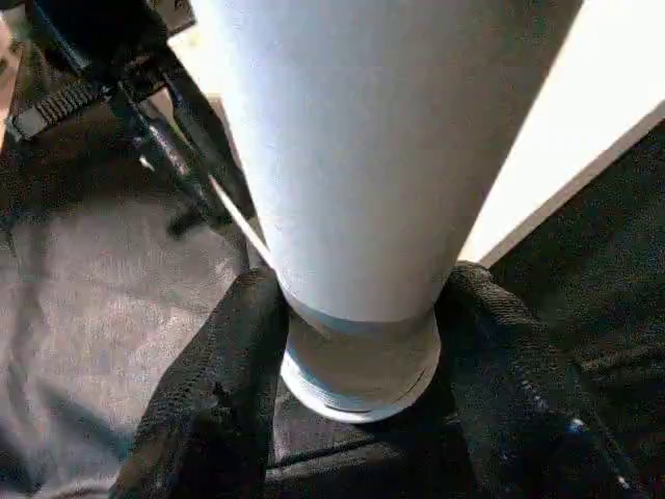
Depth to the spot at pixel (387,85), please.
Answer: 43 mm
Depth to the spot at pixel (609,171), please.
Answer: 184 mm
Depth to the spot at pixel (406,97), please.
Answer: 45 mm
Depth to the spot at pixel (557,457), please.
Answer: 61 mm
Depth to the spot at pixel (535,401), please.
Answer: 64 mm
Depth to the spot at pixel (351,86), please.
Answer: 44 mm
